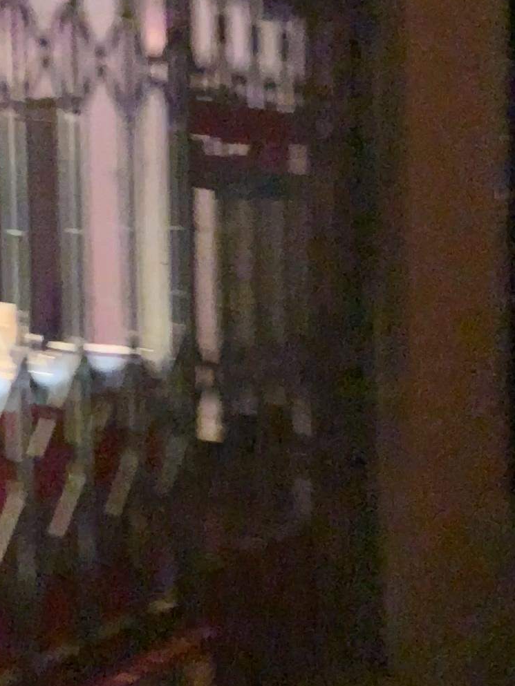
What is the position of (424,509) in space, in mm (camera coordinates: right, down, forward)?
(508, 504, 3443)

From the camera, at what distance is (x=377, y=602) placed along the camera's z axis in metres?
3.20

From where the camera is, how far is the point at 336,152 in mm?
2918

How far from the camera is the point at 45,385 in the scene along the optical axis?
2.05 m

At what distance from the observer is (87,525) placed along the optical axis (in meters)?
2.16

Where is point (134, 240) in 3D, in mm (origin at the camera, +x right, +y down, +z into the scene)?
(-251, -209, 2239)

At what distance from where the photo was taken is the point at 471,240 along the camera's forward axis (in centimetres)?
377

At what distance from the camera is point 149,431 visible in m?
2.31

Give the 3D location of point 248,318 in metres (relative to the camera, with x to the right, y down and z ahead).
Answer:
(-0.02, -0.06, 2.77)

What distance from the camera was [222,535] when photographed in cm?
275

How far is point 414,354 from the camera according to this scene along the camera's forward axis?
3.31m

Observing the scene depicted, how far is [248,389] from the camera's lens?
110 inches
